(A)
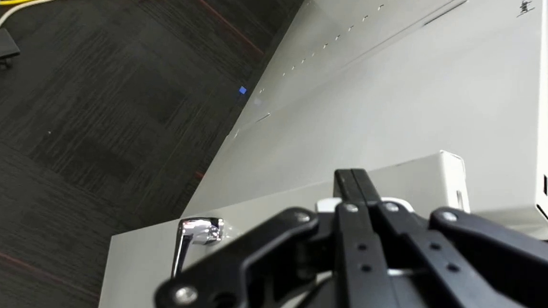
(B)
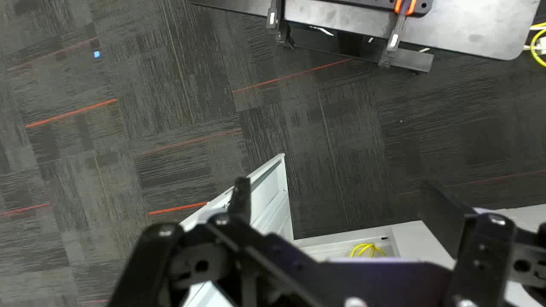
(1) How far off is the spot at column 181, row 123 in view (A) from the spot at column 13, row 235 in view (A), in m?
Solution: Approximately 0.593m.
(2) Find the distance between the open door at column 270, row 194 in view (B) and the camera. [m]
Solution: Approximately 1.158m.
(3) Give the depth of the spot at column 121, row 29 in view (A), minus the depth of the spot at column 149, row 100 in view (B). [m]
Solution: -0.399m.
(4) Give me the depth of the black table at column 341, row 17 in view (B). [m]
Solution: Approximately 0.575m.
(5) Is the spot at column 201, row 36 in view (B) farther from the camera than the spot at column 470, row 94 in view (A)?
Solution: Yes.
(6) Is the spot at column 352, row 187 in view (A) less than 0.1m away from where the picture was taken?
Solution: No.
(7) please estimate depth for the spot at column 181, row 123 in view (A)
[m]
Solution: Approximately 1.300m.
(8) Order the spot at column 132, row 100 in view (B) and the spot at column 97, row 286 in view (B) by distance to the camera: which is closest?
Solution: The spot at column 132, row 100 in view (B).
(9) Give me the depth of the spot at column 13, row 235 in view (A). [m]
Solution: Approximately 0.958m.
